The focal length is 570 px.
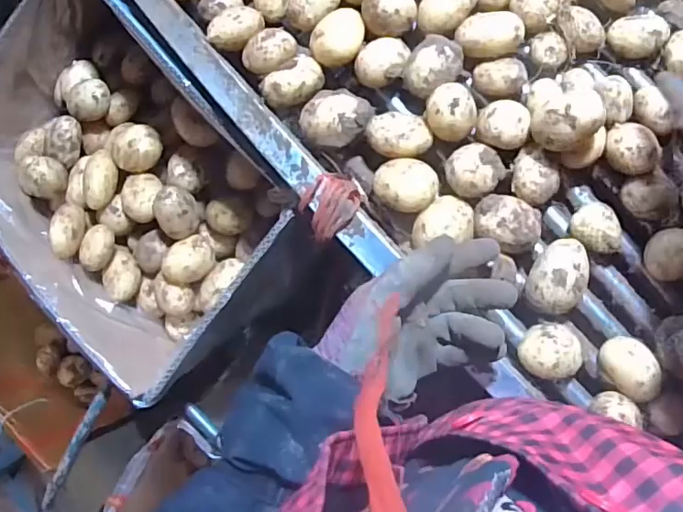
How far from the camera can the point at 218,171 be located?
61.5 cm

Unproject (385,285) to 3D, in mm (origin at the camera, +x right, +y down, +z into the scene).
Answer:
(28, 19, 361)

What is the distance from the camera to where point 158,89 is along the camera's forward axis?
0.64 m

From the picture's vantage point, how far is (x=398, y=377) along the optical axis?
15.18 inches

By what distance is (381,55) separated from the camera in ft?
1.51

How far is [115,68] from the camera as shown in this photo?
0.63 metres

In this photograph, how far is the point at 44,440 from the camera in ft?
3.52

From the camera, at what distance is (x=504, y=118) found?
16.91 inches

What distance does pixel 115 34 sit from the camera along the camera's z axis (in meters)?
0.62

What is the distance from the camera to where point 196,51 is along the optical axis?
47.3cm
